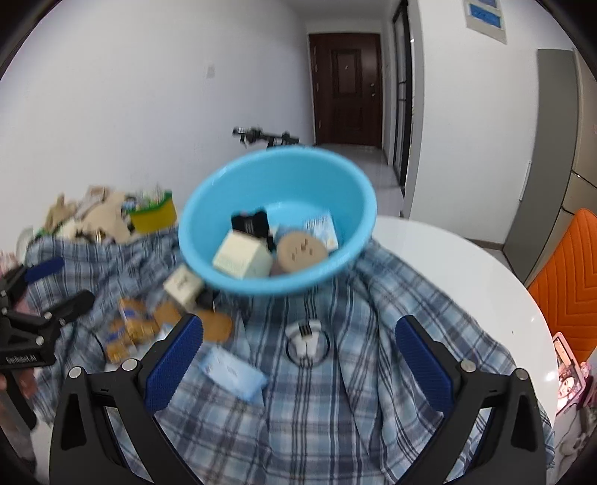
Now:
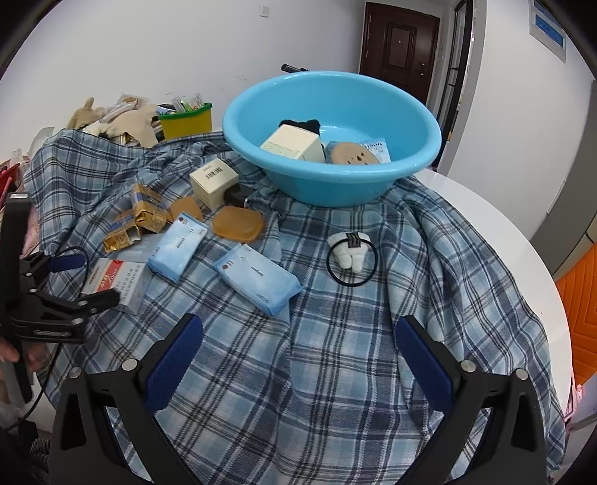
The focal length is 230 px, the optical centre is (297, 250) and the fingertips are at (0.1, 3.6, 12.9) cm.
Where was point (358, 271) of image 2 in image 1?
[312, 356]
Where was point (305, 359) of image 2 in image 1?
[280, 430]
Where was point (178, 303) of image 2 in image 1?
[178, 398]
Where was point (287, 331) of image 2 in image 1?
[263, 411]
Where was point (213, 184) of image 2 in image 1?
[184, 294]
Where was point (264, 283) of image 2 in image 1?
[238, 381]
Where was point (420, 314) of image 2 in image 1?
[372, 380]
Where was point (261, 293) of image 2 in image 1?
[237, 388]
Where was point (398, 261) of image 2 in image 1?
[346, 341]
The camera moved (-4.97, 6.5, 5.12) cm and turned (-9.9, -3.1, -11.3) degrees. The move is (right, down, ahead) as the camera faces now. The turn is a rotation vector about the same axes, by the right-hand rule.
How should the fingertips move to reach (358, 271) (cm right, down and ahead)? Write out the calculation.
Same point in image 1: (312, 356)
Lens distortion: small
Without the rotation = (312, 356) rotated by (9.9, 3.1, 11.3) degrees = (307, 313)
Parallax in x = 307 - 358 = -51 px
Pixels from centre = 307 - 297 = 10 px
Depth = (focal length · move right - pixels from centre · move ahead) / parallax = (230 · (-4.97) - 10 · 5.12) / (-51) = (-1143.1 - 51.2) / (-51) = -1194.3 / (-51) = 23.4 cm
Right of the camera = (x - centre x) · depth / focal length = (358 - 297) · 23.4 / 230 = 6.2 cm
Down from the camera = (y - centre y) · depth / focal length = (271 - 250) · 23.4 / 230 = 2.1 cm
Offset = (right, down, depth) - fingertips = (6.2, 2.1, 23.4) - (0.1, 3.6, 12.9) = (6.1, -1.5, 10.5) cm
Would closing now pinch that exact spot? no
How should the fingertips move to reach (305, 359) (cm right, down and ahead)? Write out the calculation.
Same point in image 1: (280, 430)
Lens distortion: too large to triangulate
Depth ≈ 18.1 cm
Right of the camera ≈ 0.7 cm
Down from the camera ≈ 9.4 cm
Offset = (right, down, depth) - fingertips = (0.7, 9.4, 18.1) - (0.1, 3.6, 12.9) = (0.6, 5.8, 5.2) cm
Would closing now pinch that exact spot? no
